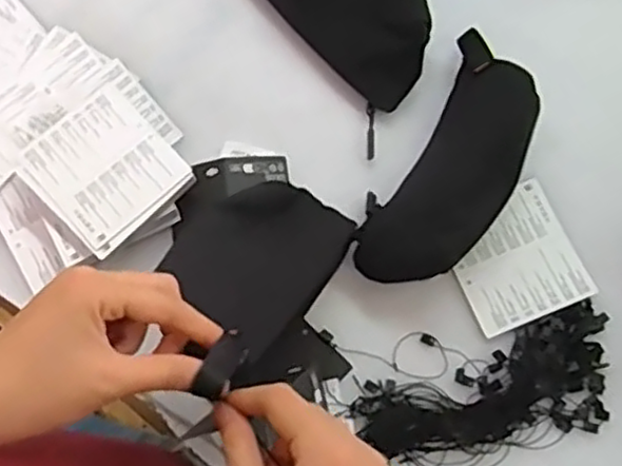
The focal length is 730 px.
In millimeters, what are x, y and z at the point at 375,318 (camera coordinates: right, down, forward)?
(48, 64, 539)

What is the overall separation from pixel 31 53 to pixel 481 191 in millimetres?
382

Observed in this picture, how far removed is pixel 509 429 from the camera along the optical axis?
50.8 centimetres

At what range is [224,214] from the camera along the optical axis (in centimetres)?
50.3

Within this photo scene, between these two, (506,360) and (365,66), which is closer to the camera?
(506,360)

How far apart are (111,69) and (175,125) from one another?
0.232 ft

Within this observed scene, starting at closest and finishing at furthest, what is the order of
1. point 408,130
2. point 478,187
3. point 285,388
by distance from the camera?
1. point 285,388
2. point 478,187
3. point 408,130

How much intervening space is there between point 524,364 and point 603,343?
0.203 feet

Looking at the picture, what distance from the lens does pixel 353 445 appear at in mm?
328

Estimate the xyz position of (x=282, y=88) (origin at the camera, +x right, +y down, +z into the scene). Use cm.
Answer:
(-2.3, -11.7, 58.8)

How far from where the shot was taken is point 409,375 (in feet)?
1.724

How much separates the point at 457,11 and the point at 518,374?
30.6 centimetres

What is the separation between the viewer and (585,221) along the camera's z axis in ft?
1.820

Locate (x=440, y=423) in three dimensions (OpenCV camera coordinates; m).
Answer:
(0.090, 0.133, 0.509)

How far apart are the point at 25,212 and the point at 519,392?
39.0 cm

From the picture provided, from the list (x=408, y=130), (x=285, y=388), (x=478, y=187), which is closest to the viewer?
(x=285, y=388)

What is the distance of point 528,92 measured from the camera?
52.7cm

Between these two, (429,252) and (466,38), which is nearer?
(429,252)

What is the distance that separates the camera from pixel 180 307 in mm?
365

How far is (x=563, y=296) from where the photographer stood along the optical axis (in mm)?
532

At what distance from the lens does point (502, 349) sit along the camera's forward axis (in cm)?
52.6

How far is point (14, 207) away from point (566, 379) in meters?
0.431

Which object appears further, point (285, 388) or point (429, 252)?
point (429, 252)
